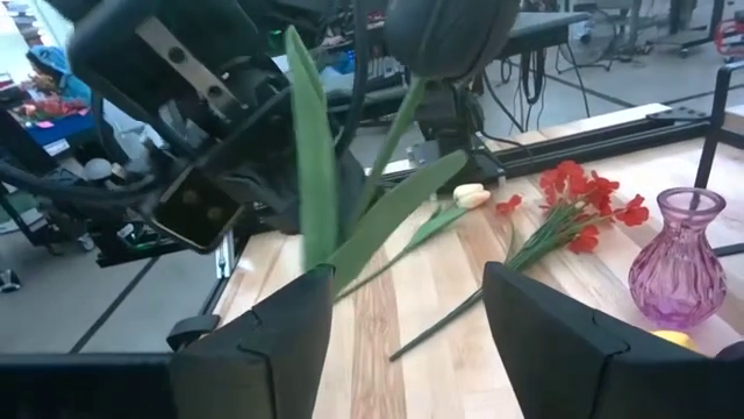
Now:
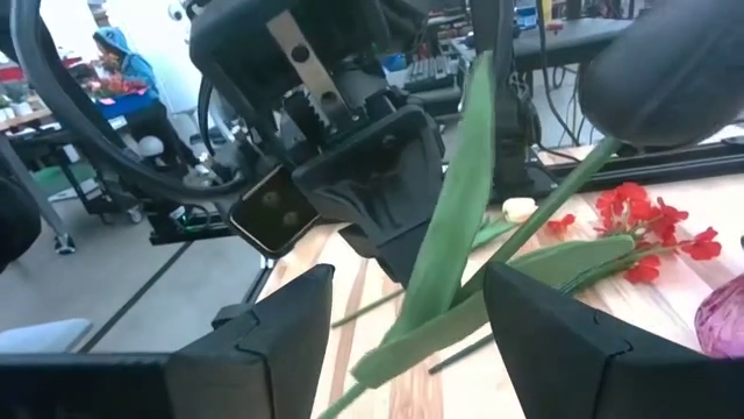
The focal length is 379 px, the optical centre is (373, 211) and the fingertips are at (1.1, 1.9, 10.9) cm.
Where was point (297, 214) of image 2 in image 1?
[220, 210]
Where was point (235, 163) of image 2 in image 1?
[147, 168]
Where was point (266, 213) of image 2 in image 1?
[188, 211]
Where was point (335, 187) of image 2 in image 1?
[238, 171]
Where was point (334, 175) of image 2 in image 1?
[234, 160]
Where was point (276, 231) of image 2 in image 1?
[202, 227]
